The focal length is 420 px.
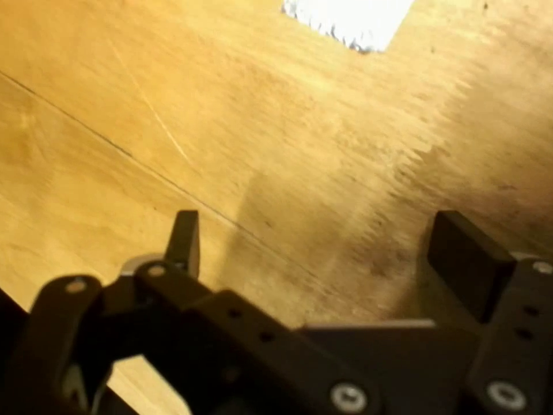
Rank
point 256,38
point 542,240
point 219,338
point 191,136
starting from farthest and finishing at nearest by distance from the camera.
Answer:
point 191,136 → point 256,38 → point 542,240 → point 219,338

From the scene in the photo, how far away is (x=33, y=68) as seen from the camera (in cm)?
25.7

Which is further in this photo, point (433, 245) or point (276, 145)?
point (276, 145)

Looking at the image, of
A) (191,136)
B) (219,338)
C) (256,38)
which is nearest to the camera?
(219,338)

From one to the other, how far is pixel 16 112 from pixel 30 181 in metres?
0.047

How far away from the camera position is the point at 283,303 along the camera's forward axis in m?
0.211

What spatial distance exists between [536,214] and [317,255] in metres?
0.087

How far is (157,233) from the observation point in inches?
9.34

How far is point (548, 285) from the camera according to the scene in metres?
0.114

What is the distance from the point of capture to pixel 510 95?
0.161 m

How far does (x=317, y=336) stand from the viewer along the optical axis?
80mm

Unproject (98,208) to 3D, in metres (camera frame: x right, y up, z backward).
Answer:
(-0.110, -0.001, -0.253)

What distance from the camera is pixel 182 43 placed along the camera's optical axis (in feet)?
0.693

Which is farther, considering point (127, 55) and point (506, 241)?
point (127, 55)

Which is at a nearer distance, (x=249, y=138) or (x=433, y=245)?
(x=433, y=245)

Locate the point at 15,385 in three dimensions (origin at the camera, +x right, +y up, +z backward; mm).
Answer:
(-47, -32, -72)

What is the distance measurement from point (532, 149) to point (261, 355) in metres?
0.136

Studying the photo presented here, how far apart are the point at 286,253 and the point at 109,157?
120 millimetres

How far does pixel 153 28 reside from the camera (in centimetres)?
21.5

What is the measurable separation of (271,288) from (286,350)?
0.137 meters

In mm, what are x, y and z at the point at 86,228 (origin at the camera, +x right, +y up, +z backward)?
(-121, -13, -261)

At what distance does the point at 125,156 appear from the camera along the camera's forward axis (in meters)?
0.237

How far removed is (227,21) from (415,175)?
0.112m
